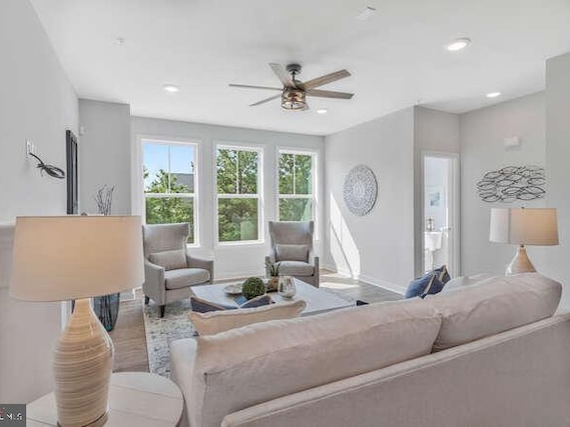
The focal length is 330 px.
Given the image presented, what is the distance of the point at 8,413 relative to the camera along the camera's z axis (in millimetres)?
1100

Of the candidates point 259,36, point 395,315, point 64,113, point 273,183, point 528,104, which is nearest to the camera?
point 395,315

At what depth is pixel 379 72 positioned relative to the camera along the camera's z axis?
3.38 m

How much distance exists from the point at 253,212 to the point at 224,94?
242cm

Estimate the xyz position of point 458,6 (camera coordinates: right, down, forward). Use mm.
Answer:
(1162, -1393, 2250)

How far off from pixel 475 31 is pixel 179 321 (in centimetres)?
378

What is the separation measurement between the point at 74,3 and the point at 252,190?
13.0 ft

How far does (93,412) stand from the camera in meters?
1.09

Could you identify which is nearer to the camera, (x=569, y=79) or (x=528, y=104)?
(x=569, y=79)

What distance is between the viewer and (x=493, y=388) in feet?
4.55

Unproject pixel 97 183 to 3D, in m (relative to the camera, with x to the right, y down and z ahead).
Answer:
(-2.45, -0.39, 4.27)

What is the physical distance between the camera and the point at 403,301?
1.40 meters

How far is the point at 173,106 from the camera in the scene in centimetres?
443

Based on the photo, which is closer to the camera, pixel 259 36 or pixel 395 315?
pixel 395 315

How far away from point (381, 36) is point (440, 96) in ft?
6.13

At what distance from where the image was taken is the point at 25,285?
99cm

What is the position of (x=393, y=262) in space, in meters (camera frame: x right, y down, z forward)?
(1.57, 0.71, 4.86)

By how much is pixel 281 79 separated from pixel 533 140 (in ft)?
10.7

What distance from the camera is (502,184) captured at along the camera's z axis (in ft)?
14.3

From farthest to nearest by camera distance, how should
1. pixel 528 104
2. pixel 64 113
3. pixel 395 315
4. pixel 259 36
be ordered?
pixel 528 104 > pixel 64 113 > pixel 259 36 > pixel 395 315

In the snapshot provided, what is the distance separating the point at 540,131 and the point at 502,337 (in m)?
3.63

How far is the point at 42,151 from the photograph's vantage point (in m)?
2.38

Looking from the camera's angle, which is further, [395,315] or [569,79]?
[569,79]
